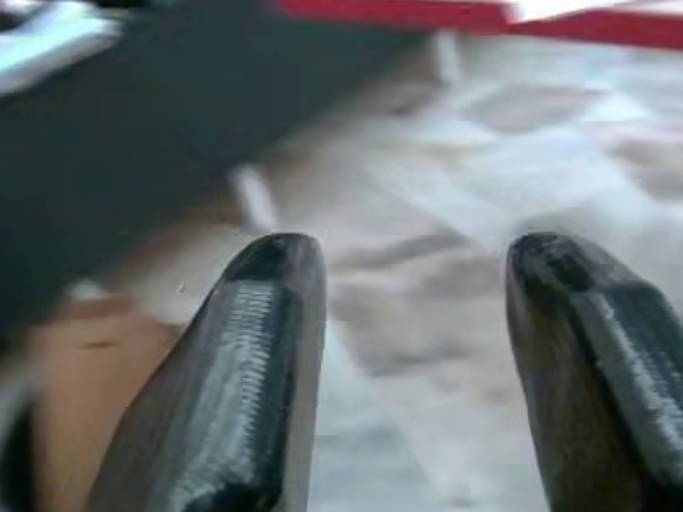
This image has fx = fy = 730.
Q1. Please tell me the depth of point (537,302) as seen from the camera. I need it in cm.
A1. 8.6 cm

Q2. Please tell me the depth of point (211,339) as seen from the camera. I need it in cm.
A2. 6.7 cm

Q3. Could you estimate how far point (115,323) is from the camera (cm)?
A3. 90.0 cm

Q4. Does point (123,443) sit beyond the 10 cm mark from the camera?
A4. Nope

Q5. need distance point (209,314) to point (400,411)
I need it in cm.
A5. 103.8 cm

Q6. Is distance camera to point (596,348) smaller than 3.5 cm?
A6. Nope

